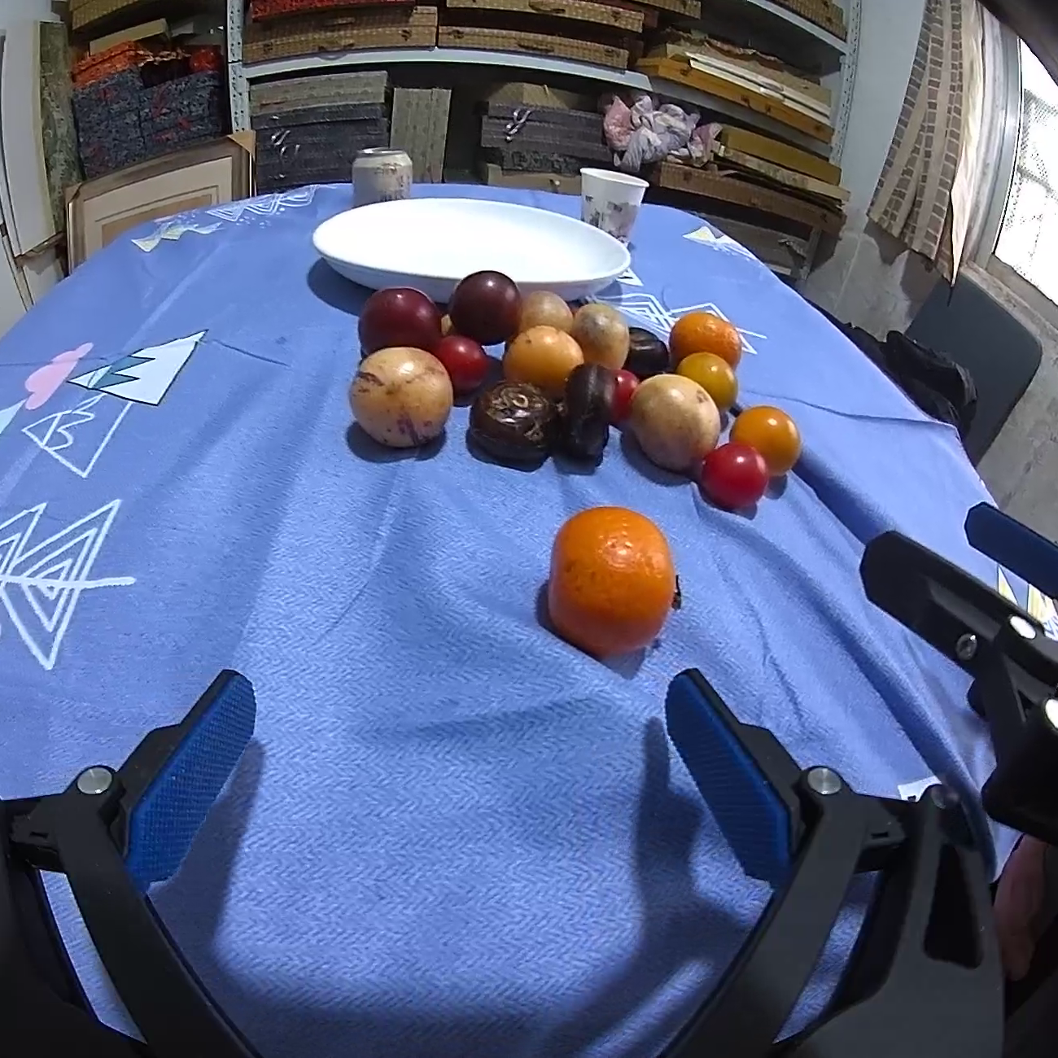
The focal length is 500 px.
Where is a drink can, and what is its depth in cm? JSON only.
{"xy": [383, 175], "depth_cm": 41.6}
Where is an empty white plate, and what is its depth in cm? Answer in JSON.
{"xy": [469, 244], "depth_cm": 40.9}
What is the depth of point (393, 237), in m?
0.403
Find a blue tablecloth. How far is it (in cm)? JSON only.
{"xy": [303, 587], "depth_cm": 17.0}
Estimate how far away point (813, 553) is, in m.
0.190
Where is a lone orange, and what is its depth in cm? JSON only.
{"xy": [611, 580], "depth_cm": 13.4}
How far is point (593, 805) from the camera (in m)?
0.118
